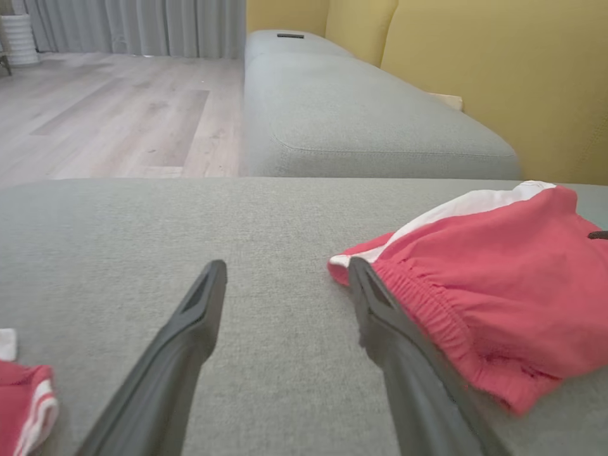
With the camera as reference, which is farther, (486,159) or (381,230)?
(486,159)

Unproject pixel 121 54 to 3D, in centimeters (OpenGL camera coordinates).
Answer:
(-188.4, 180.1, -310.6)

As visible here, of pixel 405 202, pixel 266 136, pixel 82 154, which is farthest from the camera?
pixel 82 154

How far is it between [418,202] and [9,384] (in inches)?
14.08

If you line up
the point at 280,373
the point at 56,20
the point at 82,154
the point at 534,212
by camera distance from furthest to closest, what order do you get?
the point at 56,20 > the point at 82,154 > the point at 534,212 > the point at 280,373

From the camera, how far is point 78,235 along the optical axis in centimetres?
25.1

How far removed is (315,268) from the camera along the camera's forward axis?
24.0cm

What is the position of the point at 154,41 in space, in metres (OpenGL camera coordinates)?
(-1.533, 1.924, -3.117)

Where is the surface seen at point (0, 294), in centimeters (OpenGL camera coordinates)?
(-21.1, -4.6, -19.4)

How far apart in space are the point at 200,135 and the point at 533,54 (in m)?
1.269

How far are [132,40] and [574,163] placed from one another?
12.448ft

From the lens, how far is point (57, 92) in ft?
6.112

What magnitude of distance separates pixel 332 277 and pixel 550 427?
150 mm

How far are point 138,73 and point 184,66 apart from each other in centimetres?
47.3

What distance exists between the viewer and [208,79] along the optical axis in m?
2.472

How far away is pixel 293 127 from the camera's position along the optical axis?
625 mm

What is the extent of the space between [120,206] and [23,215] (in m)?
0.090

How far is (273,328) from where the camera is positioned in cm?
19.3

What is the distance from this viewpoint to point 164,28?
10.094 feet

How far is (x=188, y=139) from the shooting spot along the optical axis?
142.4 centimetres

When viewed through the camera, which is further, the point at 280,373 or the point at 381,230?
the point at 381,230

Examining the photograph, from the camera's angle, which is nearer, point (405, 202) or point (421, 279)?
point (421, 279)

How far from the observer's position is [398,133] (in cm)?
63.7
